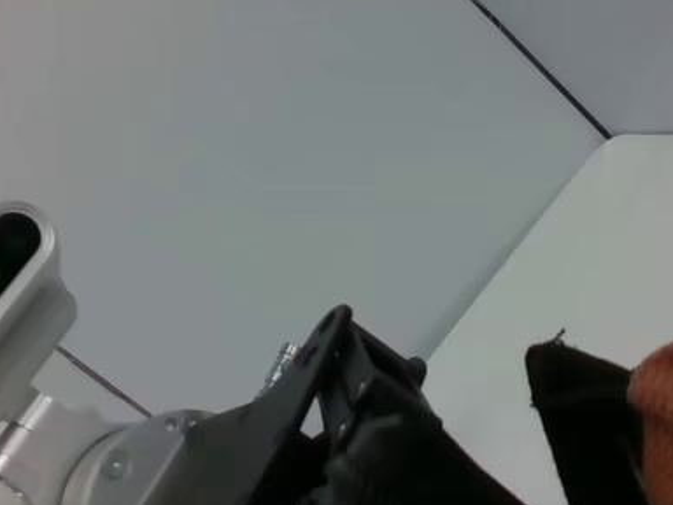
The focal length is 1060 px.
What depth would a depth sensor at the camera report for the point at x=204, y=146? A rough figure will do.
~78 cm
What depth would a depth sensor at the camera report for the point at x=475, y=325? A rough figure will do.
~82 cm
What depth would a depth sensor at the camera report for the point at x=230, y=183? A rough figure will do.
~79 cm
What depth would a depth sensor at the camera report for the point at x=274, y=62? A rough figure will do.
~79 cm
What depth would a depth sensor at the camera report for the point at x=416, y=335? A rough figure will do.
~85 cm
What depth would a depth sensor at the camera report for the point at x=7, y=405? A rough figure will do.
~35 cm
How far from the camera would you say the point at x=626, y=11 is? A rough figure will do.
~68 cm
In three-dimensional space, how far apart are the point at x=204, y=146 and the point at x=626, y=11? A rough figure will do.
~31 cm
